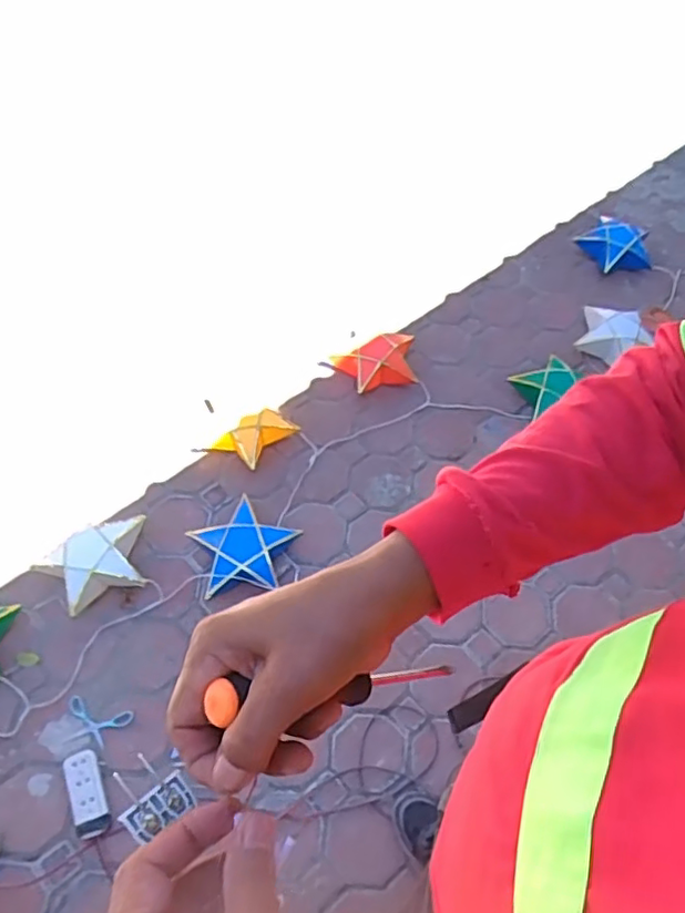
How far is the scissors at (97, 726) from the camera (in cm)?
138.5
